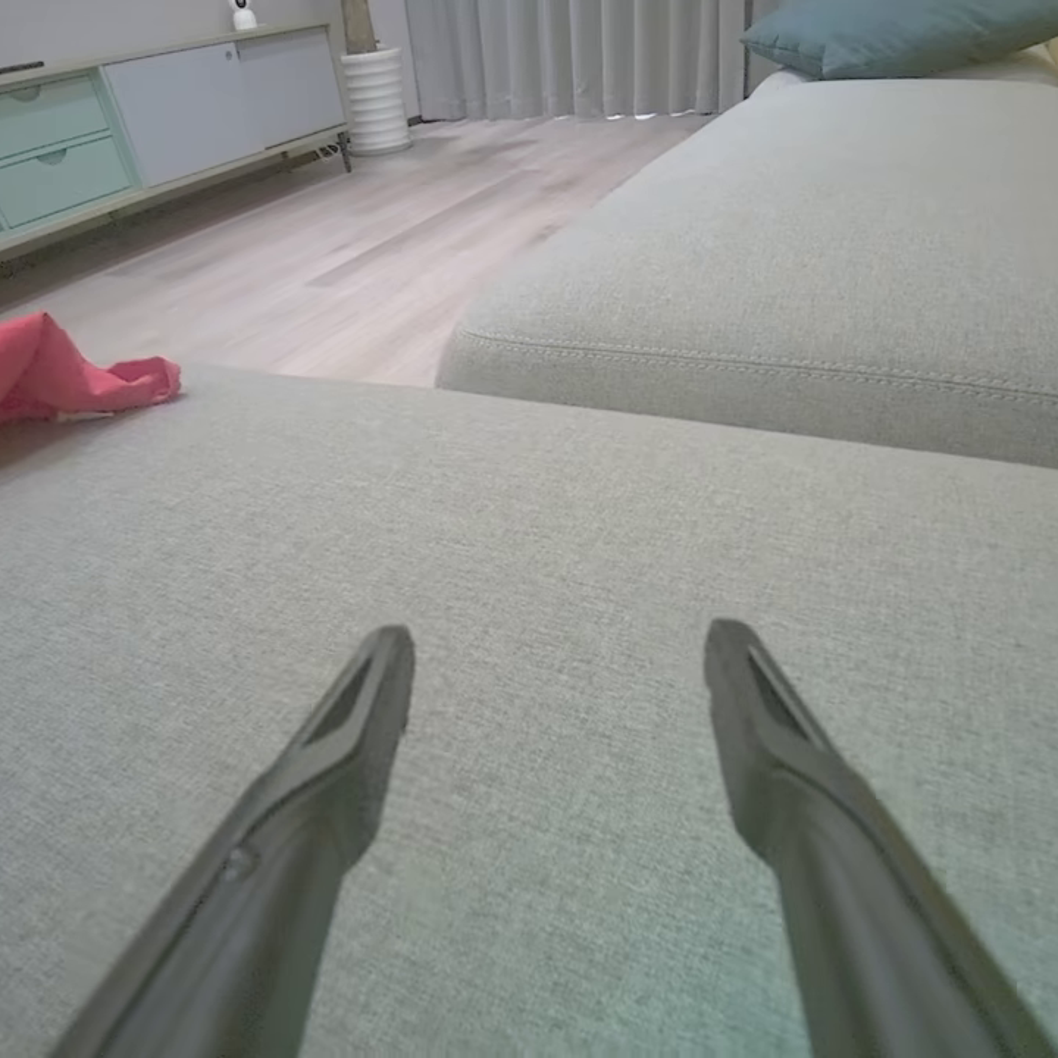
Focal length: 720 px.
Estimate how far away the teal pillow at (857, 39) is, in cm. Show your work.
True span ≈ 55.1 cm
Edges: (742, 39), (1049, 39)
Span in pixels = 1049 − 742 = 307 px
Depth = focal length × true span ÷ span in pixels = 720 × 55.1 ÷ 307 = 129.2 cm
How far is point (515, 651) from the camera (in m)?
0.211
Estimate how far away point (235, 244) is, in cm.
213.1
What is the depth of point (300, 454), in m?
0.334
